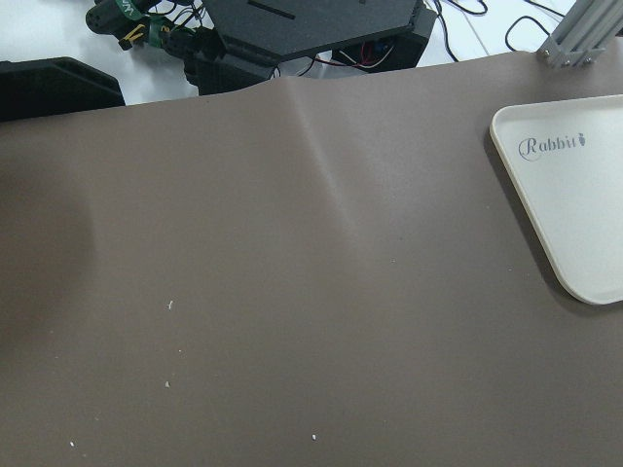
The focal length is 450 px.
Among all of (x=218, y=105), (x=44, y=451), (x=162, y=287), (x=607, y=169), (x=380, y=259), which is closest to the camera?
(x=44, y=451)

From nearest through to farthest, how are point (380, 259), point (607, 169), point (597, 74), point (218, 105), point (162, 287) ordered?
point (162, 287) < point (380, 259) < point (218, 105) < point (607, 169) < point (597, 74)

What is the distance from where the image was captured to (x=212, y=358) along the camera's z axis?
34.4 cm

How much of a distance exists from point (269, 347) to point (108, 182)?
200mm

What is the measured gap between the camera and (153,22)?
567mm

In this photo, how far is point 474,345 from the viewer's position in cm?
37.8

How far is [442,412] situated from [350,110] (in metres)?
0.295

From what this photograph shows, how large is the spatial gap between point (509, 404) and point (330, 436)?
148mm

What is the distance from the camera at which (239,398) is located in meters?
0.335

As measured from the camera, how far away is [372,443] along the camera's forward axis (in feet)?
1.098

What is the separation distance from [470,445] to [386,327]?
0.350ft

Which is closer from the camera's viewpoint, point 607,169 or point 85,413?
point 85,413

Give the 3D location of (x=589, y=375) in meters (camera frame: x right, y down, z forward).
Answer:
(0.234, 0.117, 0.381)

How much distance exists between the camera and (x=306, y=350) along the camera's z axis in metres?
0.356

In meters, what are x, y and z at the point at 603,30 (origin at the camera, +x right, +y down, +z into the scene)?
(0.319, -0.225, 0.492)

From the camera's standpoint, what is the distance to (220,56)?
46.6cm

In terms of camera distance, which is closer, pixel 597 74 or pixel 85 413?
pixel 85 413

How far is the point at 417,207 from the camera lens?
0.427 meters

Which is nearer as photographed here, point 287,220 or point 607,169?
point 287,220

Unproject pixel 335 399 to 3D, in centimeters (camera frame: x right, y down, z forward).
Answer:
(1.8, 12.4, 34.4)

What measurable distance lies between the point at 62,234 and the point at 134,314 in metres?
0.092

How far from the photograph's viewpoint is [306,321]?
1.200 ft

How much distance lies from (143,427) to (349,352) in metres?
0.160
